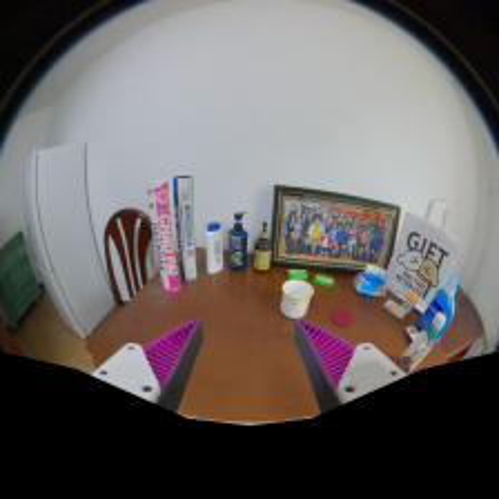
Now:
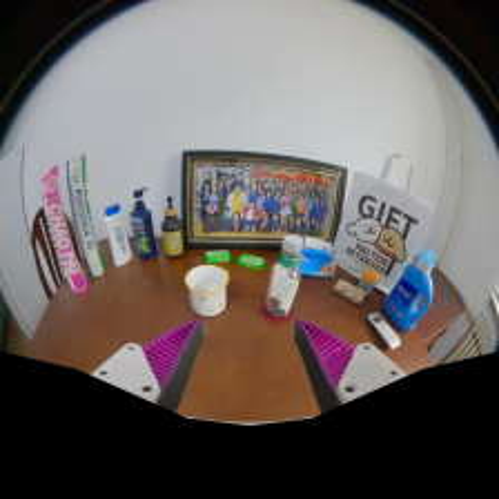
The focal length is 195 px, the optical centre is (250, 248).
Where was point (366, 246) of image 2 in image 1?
[410, 273]
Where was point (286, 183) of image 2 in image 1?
[354, 219]
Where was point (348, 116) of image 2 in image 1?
[402, 160]
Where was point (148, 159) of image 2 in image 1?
[241, 186]
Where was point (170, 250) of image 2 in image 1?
[259, 265]
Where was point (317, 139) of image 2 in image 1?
[378, 181]
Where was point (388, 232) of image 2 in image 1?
[427, 263]
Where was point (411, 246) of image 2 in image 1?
[442, 274]
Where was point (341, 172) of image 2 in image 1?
[396, 211]
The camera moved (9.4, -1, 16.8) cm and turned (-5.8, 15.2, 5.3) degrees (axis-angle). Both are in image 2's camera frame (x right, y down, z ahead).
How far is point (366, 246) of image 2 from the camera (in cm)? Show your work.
Match in image 1: (410, 273)
Lens distortion: too large to triangulate
Depth by eye ~ 56.6 cm
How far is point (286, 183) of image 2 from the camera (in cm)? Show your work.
Match in image 1: (354, 219)
Lens distortion: too large to triangulate
Depth by eye ~ 65.6 cm
